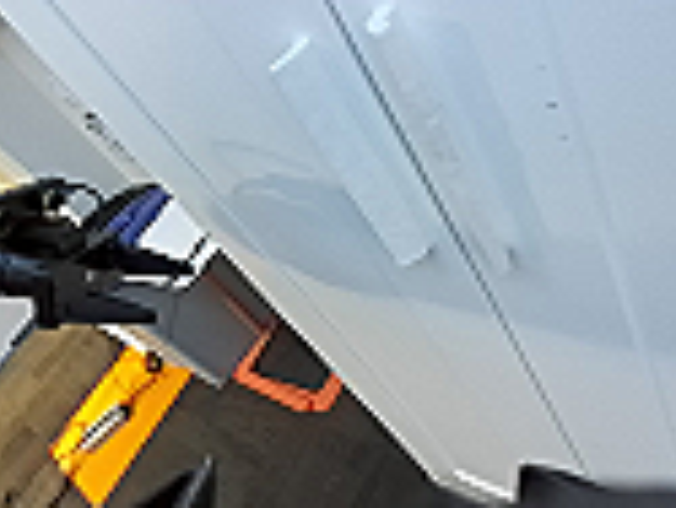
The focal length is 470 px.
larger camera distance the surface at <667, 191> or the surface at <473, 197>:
surface at <473, 197>
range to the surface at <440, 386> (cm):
67.3
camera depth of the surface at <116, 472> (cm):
164.2
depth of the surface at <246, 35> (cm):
33.8
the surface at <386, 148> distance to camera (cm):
35.5
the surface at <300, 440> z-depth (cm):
137.7
